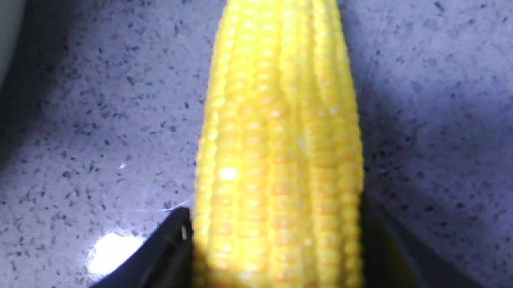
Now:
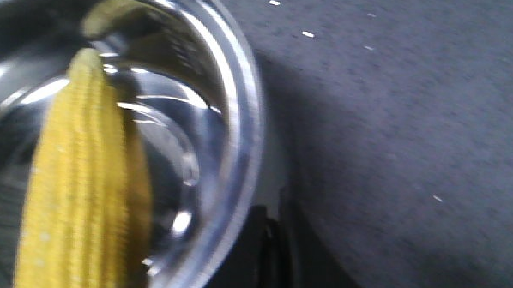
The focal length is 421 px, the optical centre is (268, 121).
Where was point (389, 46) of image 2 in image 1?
out of view
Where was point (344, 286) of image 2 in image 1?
on the gripper
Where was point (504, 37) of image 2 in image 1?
out of view
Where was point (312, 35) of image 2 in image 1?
out of view
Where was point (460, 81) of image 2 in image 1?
out of view
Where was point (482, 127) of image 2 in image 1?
out of view
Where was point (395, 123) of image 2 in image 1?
out of view
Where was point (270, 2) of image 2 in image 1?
out of view
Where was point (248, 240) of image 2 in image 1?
on the gripper
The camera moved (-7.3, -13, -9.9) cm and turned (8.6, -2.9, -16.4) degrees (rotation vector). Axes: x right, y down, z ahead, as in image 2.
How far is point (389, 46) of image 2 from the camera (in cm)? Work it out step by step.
Same point in image 1: out of view, so can't triangulate
Depth by eye ≈ 34.0 cm
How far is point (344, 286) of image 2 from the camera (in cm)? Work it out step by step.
Same point in image 1: it moves with the camera, so can't triangulate
Depth by eye ≈ 7.5 cm
